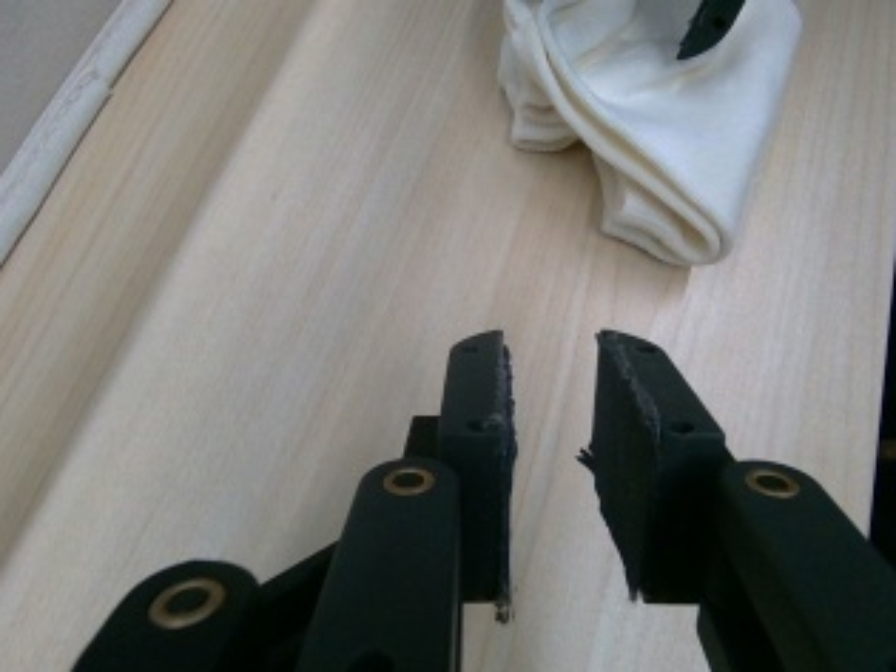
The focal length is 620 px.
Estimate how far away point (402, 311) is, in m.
0.159
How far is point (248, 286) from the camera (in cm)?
15.7
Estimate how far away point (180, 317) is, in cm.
15.3
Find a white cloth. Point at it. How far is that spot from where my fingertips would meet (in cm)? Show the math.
Where the fingertips would meet: pixel (550, 383), depth ≈ 11.4 cm
White cloth: pixel (672, 121), depth ≈ 16.4 cm
Ahead = object depth − fingertip depth = 16.4 − 11.4 = 5.0 cm
Right of the fingertips ≈ 3.7 cm
Down from the fingertips ≈ -6.7 cm
Straight-line distance = √(ahead² + right² + down²) = √(5.0² + 3.7² + (-6.7)²) = 9.1 cm
